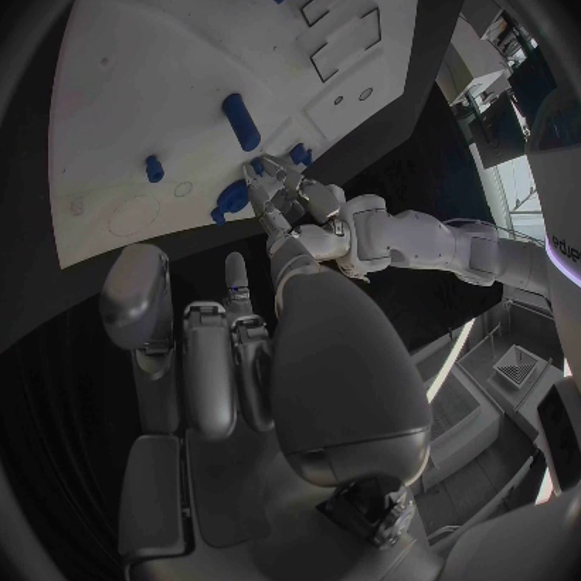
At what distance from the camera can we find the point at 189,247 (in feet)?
1.148

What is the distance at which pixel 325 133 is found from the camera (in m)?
0.258

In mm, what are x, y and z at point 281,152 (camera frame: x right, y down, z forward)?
(-12, -155, 240)

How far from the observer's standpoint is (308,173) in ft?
1.291

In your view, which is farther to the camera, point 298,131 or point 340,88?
point 298,131

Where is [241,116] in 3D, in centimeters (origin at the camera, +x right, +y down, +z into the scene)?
(-3.5, -10.1, 11.4)

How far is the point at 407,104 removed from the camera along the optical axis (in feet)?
0.954

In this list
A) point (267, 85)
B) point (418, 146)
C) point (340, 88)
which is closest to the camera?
point (267, 85)

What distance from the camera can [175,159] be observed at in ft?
0.426

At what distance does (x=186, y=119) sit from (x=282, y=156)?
169 mm

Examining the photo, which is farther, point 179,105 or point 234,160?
point 234,160

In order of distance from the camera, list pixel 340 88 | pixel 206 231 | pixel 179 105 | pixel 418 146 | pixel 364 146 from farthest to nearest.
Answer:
pixel 418 146
pixel 364 146
pixel 206 231
pixel 340 88
pixel 179 105

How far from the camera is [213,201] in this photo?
0.258 meters

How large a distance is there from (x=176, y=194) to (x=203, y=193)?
0.043 m

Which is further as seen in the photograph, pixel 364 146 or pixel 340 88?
pixel 364 146

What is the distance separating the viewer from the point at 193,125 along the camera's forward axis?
0.112 m

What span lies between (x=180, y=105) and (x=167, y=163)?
5.0 cm

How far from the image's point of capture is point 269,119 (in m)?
0.174

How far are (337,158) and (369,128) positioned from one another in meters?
0.094

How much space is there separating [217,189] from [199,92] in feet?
0.488

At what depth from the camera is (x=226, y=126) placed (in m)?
0.137

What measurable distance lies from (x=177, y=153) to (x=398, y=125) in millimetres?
534

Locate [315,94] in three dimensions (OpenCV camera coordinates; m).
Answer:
(0.030, -0.178, 0.172)
